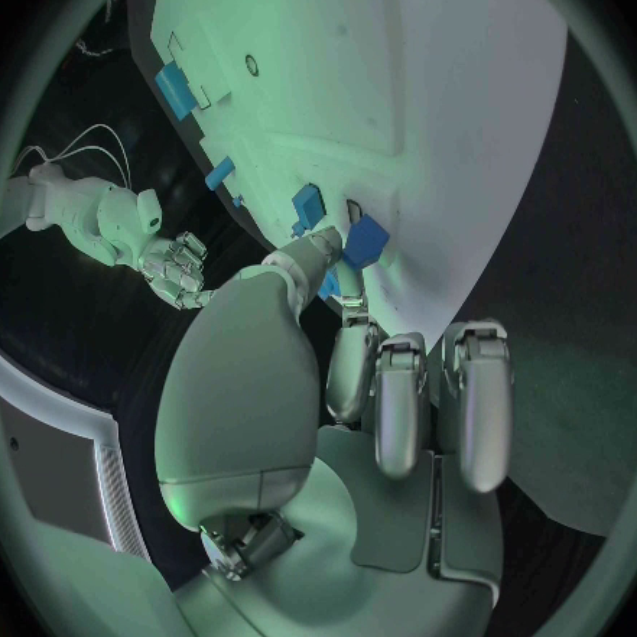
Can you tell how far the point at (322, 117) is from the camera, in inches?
Approximately 3.1 in.
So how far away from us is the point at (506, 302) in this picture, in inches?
Approximately 3.0 in.
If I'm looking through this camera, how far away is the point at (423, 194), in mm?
Approximately 77 mm.
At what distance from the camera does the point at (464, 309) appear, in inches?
Approximately 4.2 in.
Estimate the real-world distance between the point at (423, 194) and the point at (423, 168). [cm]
Approximately 1.1 cm.
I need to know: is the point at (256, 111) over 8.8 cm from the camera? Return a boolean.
True
